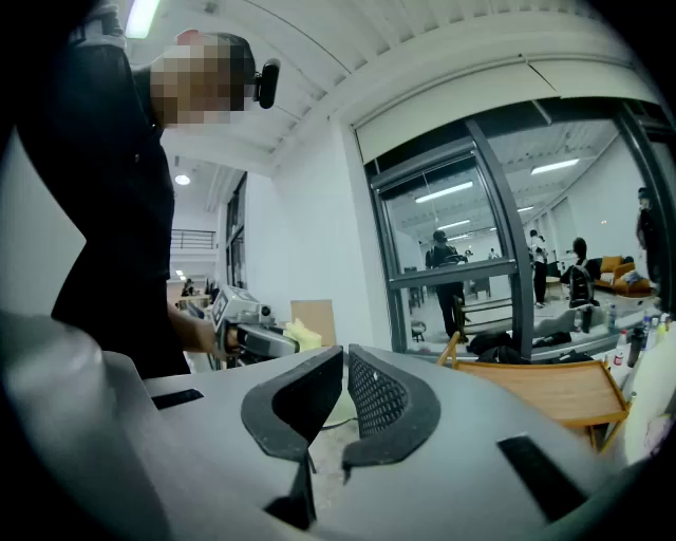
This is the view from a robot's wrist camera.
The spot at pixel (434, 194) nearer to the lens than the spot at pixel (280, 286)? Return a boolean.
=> true
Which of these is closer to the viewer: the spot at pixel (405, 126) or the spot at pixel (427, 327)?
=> The spot at pixel (405, 126) is in front.
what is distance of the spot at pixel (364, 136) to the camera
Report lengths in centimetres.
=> 120.6 cm or so.
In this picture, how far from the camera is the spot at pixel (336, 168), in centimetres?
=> 114.7 cm, roughly.
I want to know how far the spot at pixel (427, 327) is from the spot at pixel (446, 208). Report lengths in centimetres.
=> It's about 129.3 cm.
